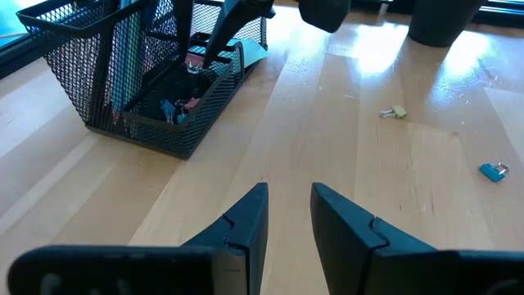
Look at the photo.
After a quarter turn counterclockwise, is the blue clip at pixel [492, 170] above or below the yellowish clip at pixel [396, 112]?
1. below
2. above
2. above
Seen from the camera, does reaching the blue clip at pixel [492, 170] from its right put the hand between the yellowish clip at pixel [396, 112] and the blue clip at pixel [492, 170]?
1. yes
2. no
2. no
